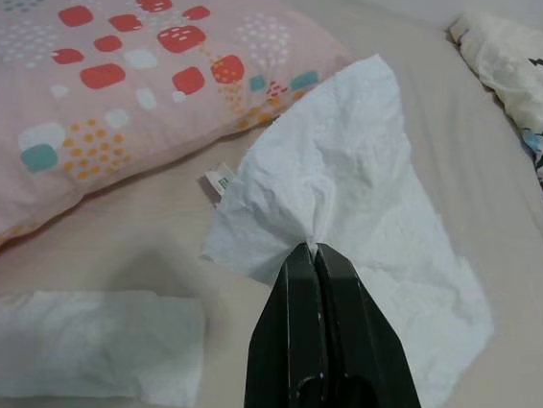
(1) Tell me if the point located at 356,181 is beyond 180 mm from the camera.
Solution: nope
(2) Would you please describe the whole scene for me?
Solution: A black gripper reaches in from the bottom and appears to be holding or touching a white cloth on a beige, sheet-like surface. A pink patterned pillow lies at the upper left, and a folded white cloth is at the lower left. Part of another patterned fabric item with dark edging shows at the upper right.
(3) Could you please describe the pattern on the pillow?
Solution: The pillow has a pink background with red, white, orange and teal shapes, along with clusters of dots.
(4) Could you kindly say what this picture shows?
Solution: It shows a black gripper at a rumpled white cloth on a beige surface, with a patterned pillow nearby.
